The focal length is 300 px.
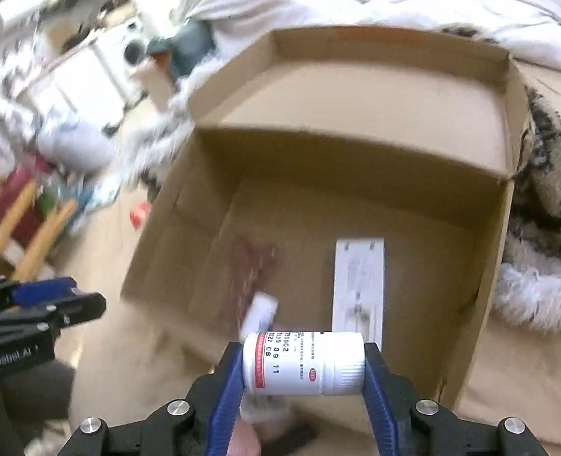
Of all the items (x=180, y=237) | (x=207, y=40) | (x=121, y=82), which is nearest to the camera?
(x=180, y=237)

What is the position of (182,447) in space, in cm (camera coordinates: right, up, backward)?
(-2.6, -5.3, -5.8)

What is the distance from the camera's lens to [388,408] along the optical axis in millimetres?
68

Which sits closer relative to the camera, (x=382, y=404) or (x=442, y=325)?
(x=382, y=404)

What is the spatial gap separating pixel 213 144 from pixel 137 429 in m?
0.283

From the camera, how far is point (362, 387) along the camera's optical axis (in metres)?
0.095

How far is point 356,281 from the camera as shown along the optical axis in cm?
25.2

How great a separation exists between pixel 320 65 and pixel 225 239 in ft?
0.768

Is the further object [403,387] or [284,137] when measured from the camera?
[284,137]

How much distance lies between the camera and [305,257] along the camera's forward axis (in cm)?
30.1

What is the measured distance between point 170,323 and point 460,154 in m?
0.259

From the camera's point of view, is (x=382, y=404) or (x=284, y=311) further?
(x=284, y=311)

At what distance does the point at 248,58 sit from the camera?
1.065 ft

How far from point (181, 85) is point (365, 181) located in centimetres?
36.9

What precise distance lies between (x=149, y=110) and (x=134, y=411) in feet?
8.161

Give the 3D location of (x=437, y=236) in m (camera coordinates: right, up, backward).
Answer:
(0.147, -0.004, -0.257)

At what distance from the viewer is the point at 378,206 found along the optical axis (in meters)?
0.290

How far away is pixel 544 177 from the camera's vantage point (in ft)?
0.658

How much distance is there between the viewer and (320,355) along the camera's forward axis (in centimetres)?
10.0

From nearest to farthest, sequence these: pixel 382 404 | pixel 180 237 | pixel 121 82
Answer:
pixel 382 404, pixel 180 237, pixel 121 82

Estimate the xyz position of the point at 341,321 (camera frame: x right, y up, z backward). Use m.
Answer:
(0.052, -0.079, -0.245)

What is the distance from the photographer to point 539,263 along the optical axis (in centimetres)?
20.6

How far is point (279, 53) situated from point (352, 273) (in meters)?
0.302
